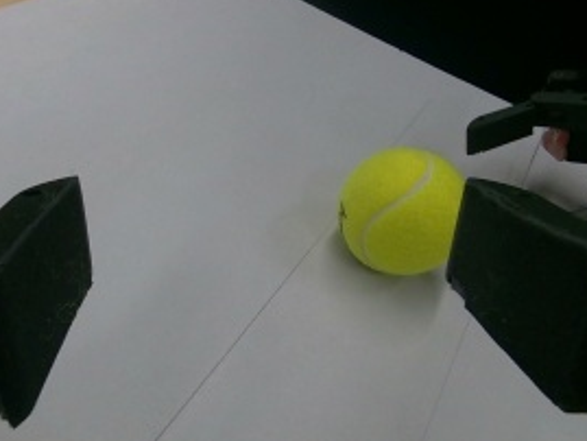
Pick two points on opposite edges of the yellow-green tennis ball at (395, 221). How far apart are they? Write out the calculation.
Real span ≈ 6.2 cm
Endpoints: (386, 271), (410, 149)
Span in pixels = sqrt((410 - 386)^2 + (271 - 149)^2) = 124 px
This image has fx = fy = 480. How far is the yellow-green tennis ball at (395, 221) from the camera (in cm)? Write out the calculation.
Distance from the camera = focal length * real span / span in pixels = 480 * 6.2 / 124 = 24.0 cm
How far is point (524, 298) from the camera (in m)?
0.081
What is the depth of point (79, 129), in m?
0.290
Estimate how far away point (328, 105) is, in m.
0.366
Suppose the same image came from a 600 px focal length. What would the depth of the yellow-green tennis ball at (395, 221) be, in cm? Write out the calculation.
Distance from the camera = focal length * real span / span in pixels = 600 * 6.2 / 124 = 30.0 cm
